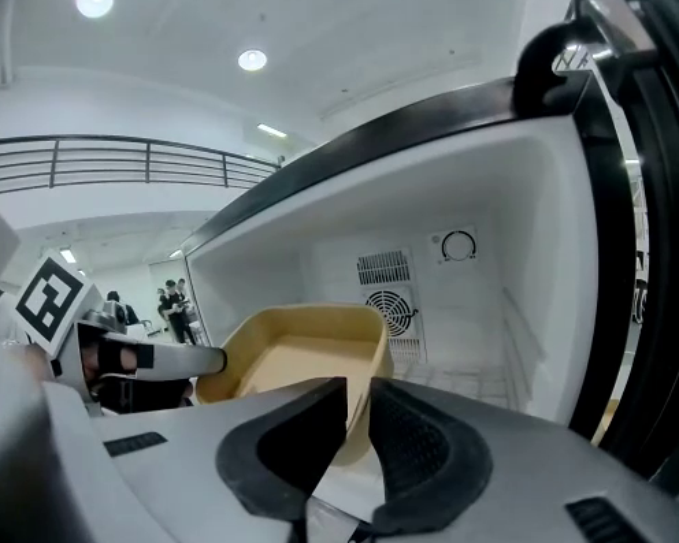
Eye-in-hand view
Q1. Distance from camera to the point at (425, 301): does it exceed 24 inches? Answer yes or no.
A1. No.

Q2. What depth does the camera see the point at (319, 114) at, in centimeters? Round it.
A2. 521 centimeters.

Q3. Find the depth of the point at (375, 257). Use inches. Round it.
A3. 13 inches.

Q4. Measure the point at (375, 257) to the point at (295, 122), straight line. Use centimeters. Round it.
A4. 608 centimeters.

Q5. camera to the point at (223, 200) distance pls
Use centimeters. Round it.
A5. 364 centimeters.

